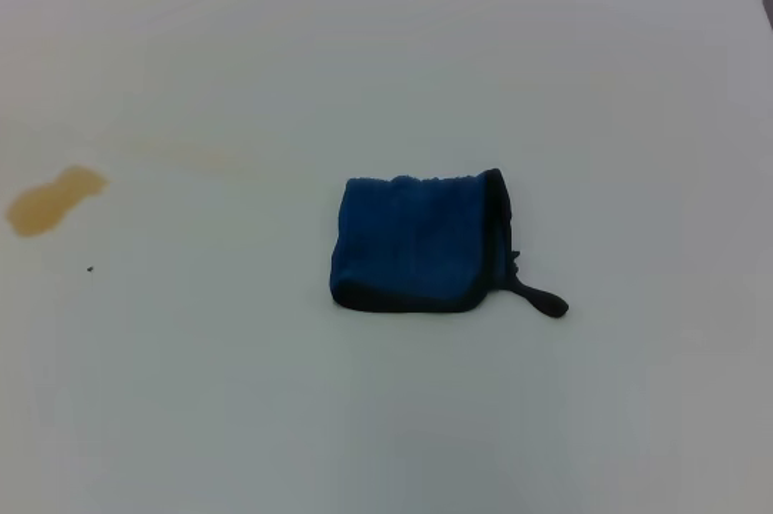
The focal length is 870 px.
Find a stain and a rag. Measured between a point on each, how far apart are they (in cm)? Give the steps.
Stain: pixel (55, 200), depth ≈ 63.1 cm
Rag: pixel (416, 243), depth ≈ 58.6 cm
Difference in the image plane ≈ 25.8 cm
Depth difference = 63.1 - 58.6 = 4.5 cm
Distance = √(difference in the image plane² + depth difference²) = √(25.8² + 4.5²) = 26.2 cm
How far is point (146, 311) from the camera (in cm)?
57.6
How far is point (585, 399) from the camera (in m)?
0.530
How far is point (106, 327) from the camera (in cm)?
57.0
